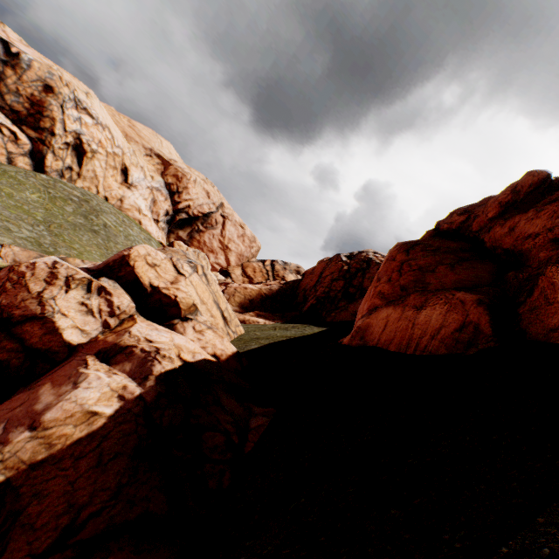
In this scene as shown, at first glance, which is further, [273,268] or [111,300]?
[273,268]

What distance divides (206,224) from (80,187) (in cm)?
2571

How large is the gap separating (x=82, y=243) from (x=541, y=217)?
101ft

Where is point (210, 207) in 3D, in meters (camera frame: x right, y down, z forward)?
(-14.53, -15.28, 59.25)

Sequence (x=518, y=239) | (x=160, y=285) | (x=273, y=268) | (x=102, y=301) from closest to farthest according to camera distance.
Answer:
(x=518, y=239), (x=102, y=301), (x=160, y=285), (x=273, y=268)

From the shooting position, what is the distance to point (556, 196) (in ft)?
34.1

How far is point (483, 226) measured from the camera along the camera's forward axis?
12250 millimetres

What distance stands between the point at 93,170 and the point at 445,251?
43.3 meters

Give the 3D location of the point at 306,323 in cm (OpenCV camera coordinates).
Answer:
(244, 404, 2558)

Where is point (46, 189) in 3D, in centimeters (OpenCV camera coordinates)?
(-2392, -929, 2872)

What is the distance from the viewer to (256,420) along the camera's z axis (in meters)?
9.27

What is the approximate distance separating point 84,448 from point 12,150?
3740 centimetres

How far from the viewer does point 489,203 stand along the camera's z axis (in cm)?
1206

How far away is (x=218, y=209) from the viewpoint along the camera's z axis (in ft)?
201

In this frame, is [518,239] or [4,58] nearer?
[518,239]

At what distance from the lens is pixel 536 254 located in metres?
9.99

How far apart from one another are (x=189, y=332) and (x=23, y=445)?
9177mm

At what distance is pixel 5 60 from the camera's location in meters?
29.4

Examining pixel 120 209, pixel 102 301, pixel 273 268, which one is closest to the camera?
pixel 102 301

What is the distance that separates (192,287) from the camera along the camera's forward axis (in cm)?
1772

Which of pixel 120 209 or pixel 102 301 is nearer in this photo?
pixel 102 301

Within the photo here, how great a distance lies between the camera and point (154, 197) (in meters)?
50.2

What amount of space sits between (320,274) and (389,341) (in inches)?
968
